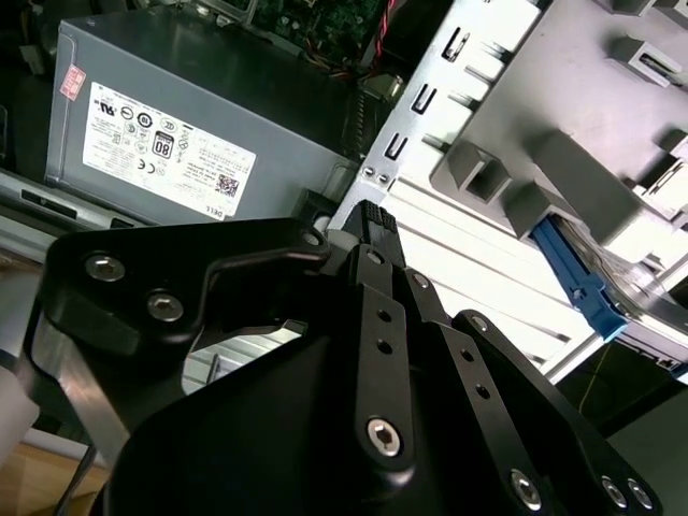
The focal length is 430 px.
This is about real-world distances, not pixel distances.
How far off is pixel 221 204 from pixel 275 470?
17.3cm

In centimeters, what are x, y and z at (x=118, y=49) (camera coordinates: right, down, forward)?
(-9.5, -8.7, 17.8)

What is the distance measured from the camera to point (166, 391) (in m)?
0.071

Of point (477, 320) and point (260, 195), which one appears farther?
point (260, 195)

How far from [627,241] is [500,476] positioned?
0.699 feet

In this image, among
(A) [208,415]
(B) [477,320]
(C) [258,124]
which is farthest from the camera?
(C) [258,124]

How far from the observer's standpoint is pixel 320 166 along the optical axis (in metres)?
0.201

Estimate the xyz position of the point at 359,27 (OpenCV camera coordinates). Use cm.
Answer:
(1.2, -15.7, 29.0)

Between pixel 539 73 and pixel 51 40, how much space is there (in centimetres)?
36.4

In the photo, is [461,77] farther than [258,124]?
Yes

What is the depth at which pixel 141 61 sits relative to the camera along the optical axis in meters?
0.180

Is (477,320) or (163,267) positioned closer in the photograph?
(163,267)

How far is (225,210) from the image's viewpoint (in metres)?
0.217

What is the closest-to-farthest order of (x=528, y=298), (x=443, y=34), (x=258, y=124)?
(x=443, y=34)
(x=258, y=124)
(x=528, y=298)

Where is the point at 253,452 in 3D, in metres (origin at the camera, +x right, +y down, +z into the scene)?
(-0.013, 0.028, 0.061)

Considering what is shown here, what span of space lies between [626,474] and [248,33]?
0.306m

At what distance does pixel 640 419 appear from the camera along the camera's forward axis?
1725 mm

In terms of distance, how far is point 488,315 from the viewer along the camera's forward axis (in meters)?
0.450

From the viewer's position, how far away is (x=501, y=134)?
0.340 m

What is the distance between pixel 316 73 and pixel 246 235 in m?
0.228

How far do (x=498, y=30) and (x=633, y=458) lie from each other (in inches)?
80.54

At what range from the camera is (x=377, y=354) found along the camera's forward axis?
0.081 m

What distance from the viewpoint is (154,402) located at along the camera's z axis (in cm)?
6.8
